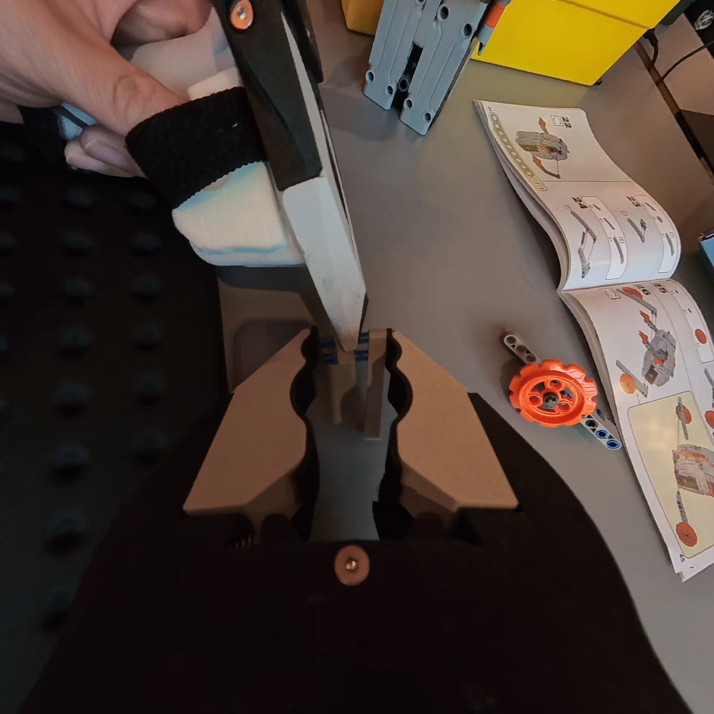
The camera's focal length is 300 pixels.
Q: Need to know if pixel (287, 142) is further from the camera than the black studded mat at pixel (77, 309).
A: no
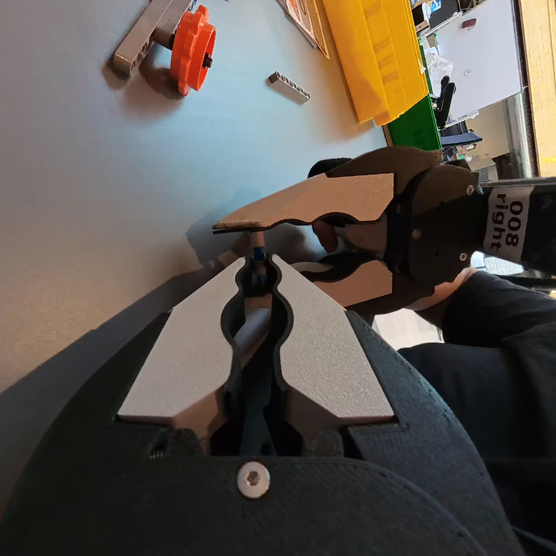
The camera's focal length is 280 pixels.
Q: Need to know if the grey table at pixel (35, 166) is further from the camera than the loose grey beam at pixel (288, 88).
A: no
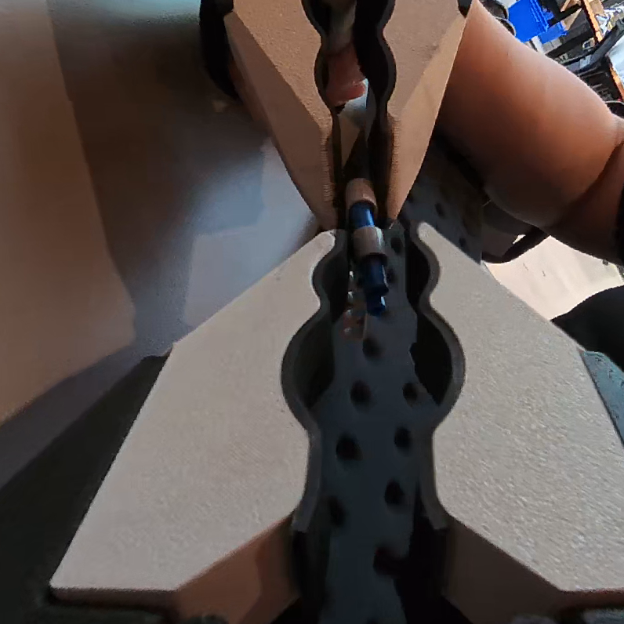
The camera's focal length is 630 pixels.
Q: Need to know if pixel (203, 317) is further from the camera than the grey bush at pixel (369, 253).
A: yes
